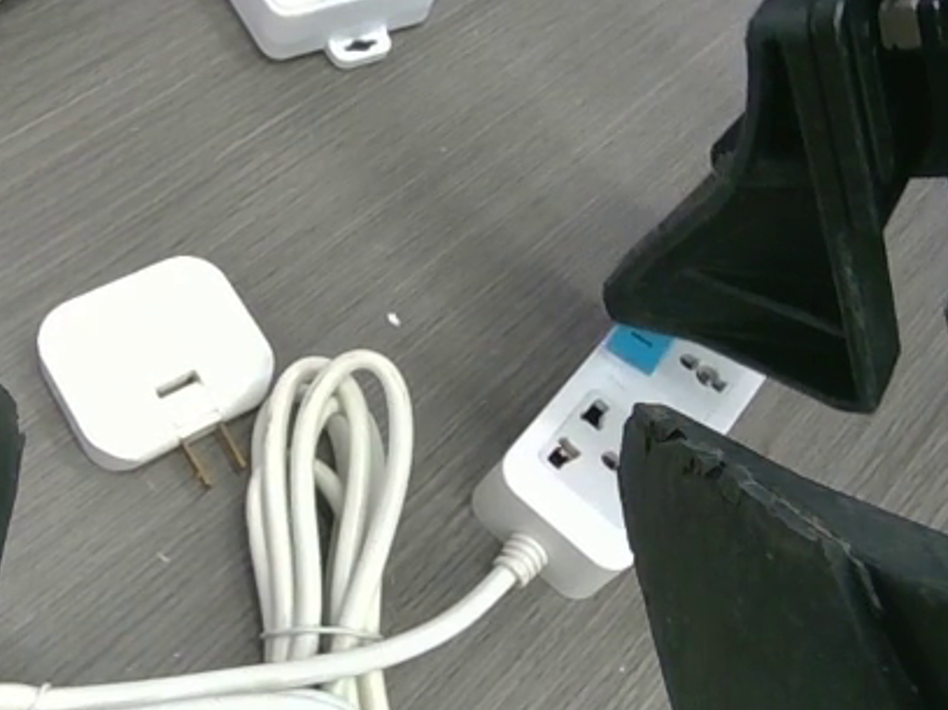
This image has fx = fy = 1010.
Prompt: Which way should the wrist camera pan, left or right, to push the white adapter plug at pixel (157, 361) out of the image soonest?
Response: right

Prompt: With col = 1 - int(2 * x / width), which index would the white adapter plug get, column 1 or column 0?
Response: column 1

